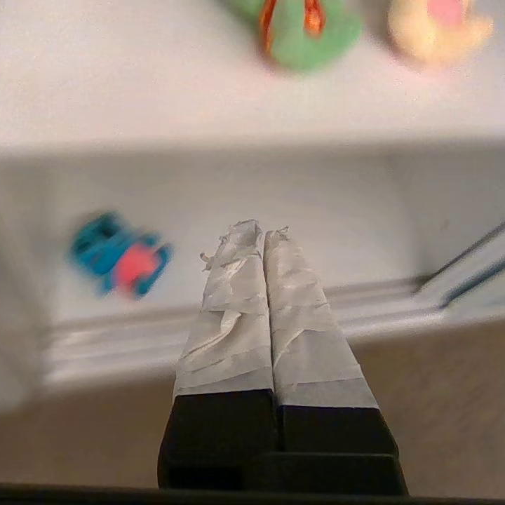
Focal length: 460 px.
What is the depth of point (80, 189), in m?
0.879
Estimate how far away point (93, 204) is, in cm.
87.1
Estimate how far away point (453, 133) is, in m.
0.488
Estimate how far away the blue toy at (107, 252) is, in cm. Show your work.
Real size ≈ 15.8 cm
Edge pixels: (74, 236), (159, 278)
Size in pixels = √((159 − 74)² + (278 − 236)²) = 95 px
Distance from the camera = focal length × real size ÷ size in pixels = 460 × 15.8 ÷ 95 = 76.5 cm
